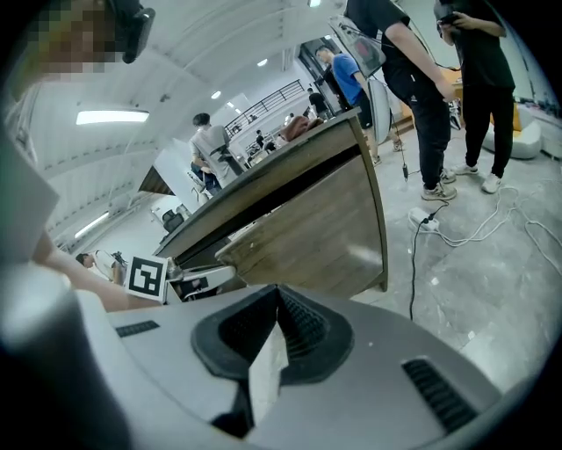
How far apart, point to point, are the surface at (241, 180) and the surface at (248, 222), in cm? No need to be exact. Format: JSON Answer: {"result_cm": 11}
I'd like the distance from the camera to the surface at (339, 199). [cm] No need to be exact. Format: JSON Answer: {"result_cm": 28}
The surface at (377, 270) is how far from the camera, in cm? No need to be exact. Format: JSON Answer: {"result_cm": 42}
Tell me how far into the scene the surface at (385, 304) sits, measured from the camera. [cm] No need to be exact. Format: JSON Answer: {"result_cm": 47}
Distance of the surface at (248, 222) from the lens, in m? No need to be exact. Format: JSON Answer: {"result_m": 0.32}
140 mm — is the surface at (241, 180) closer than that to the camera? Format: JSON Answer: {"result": false}
